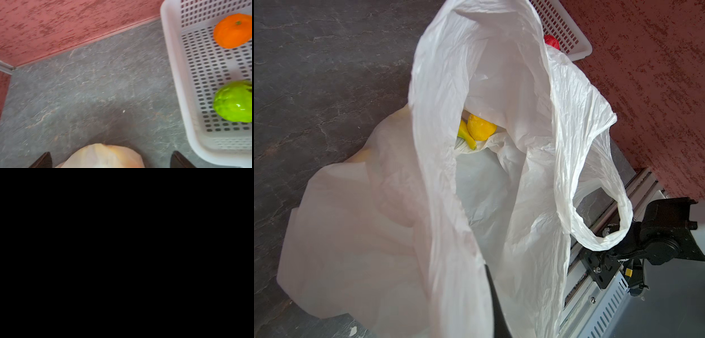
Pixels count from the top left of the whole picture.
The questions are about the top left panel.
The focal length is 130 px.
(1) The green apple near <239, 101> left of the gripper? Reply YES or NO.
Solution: NO
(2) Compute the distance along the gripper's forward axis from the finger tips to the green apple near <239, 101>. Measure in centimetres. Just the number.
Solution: 12.9
